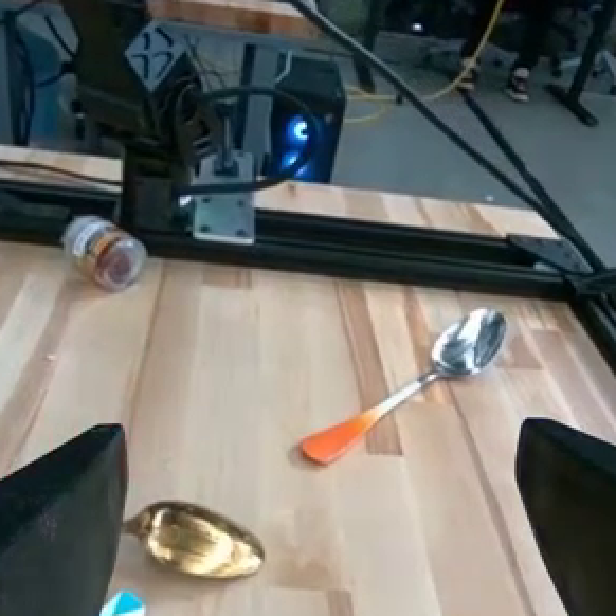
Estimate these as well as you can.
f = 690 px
How wide is the small jar where the fingers would close on it?
roughly 1.7 in
What would a ruler say the small jar is, lengthwise?
roughly 2.4 in
